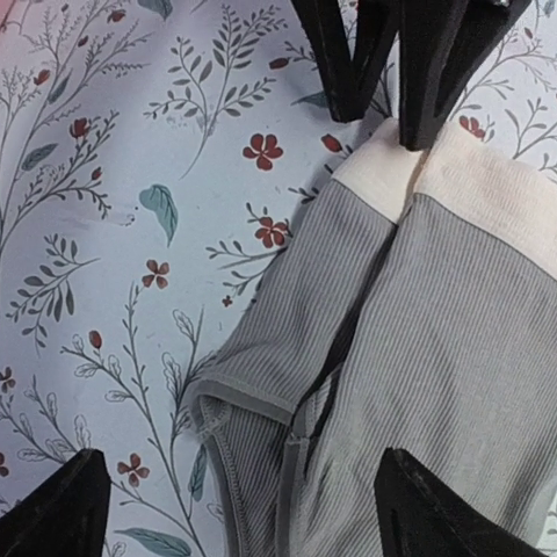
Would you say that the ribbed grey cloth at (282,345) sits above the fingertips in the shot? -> Yes
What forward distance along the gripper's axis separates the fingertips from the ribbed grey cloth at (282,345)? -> Approximately 6.0 cm
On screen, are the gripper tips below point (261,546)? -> No
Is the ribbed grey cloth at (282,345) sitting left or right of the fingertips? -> Right
